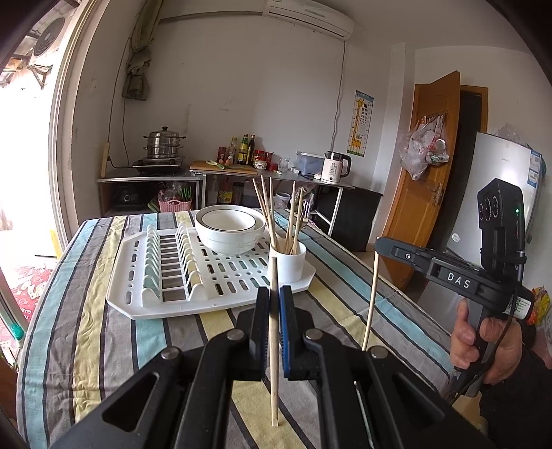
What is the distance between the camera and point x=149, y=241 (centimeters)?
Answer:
40.2 centimetres.
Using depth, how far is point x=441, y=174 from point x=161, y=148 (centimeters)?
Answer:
198.9 centimetres.
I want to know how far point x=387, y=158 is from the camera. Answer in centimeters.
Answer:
186.2 centimetres.
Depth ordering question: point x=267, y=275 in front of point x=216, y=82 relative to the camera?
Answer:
Yes.
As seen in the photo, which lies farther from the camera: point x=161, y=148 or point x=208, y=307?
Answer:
Point x=161, y=148.
